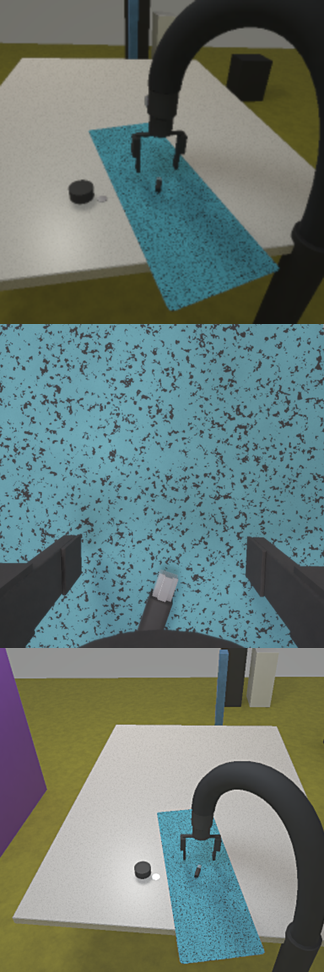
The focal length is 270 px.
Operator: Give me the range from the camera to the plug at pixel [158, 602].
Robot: 16.0cm
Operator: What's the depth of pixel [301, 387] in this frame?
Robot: 16.1cm
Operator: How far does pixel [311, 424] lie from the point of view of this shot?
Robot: 16.3cm
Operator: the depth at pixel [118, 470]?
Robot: 16.9cm
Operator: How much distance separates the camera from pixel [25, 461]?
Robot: 17.1cm
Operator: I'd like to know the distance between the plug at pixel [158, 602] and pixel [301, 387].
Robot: 15.3cm
